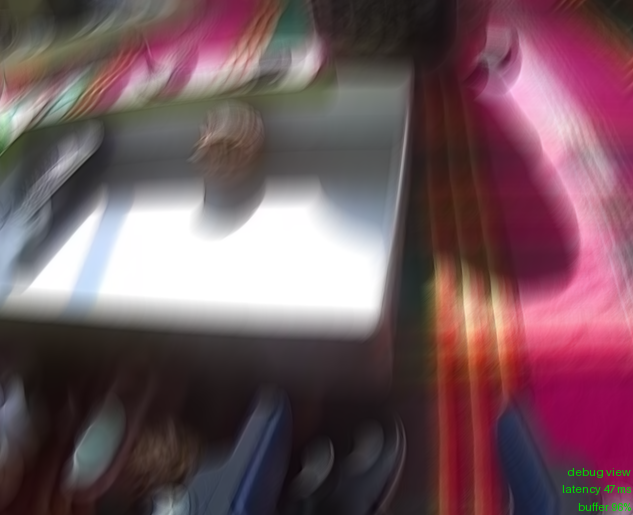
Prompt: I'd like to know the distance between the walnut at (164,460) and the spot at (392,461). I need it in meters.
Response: about 0.063 metres

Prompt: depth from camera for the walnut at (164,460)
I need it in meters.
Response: about 0.129 metres

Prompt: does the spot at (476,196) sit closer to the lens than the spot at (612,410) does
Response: no

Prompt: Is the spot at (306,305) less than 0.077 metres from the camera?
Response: no

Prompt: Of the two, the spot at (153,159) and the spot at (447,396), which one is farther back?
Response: the spot at (153,159)

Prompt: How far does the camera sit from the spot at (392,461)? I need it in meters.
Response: about 0.118 metres

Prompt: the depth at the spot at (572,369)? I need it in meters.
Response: about 0.148 metres

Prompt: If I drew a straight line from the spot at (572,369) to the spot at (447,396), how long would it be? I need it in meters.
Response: about 0.043 metres

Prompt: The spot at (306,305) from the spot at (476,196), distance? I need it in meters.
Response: about 0.091 metres

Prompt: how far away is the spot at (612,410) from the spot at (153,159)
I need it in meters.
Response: about 0.254 metres

